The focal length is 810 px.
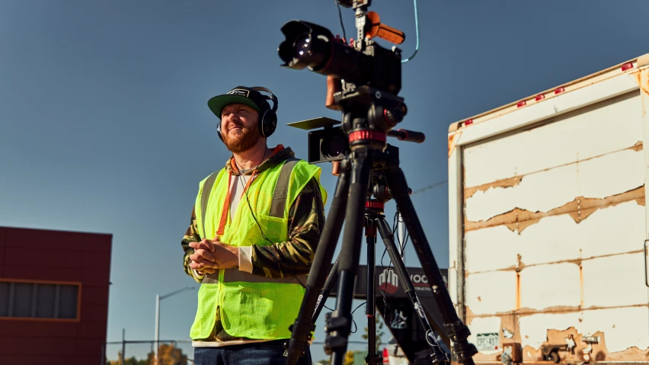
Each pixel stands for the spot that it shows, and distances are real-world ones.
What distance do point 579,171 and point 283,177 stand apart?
3.15 meters

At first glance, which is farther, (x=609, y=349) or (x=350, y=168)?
(x=609, y=349)

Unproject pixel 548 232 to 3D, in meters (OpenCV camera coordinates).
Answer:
(1.80, 0.40, 6.47)

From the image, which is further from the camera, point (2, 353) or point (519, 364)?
point (2, 353)

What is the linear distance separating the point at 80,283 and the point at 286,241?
32.9 metres

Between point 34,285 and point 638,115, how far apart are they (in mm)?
31539

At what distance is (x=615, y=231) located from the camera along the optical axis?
588 cm

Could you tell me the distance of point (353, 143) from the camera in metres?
3.03

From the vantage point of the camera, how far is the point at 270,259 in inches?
147

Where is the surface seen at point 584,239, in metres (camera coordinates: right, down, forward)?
(1.98, 0.44, 6.14)

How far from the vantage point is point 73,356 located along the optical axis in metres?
34.0

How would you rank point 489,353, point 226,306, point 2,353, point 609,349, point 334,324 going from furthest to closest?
point 2,353, point 489,353, point 609,349, point 226,306, point 334,324

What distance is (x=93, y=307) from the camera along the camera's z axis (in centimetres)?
3503

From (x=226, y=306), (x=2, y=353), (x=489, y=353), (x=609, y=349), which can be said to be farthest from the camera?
(x=2, y=353)

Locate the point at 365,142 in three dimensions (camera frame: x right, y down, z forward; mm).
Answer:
(151, -150, 2990)

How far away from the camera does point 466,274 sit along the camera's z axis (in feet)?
24.3

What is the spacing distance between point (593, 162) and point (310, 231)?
10.4ft

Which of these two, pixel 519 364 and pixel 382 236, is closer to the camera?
pixel 382 236

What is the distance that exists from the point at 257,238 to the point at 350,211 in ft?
3.71

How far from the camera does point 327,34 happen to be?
298 centimetres

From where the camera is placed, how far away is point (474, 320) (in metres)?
7.28

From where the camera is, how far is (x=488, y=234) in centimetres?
719

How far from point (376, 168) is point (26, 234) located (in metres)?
33.5
